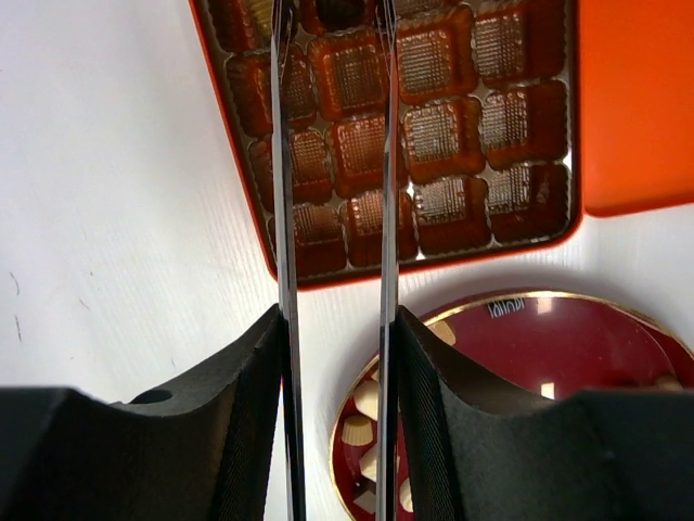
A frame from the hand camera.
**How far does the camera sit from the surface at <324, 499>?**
40.0 centimeters.

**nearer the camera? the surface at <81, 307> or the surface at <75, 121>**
The surface at <75, 121>.

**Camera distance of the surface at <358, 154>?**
26.2 centimeters.

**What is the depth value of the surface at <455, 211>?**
25.3 centimeters.

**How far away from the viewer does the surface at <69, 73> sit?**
26.8 centimeters.

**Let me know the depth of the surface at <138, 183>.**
29.3 centimeters.

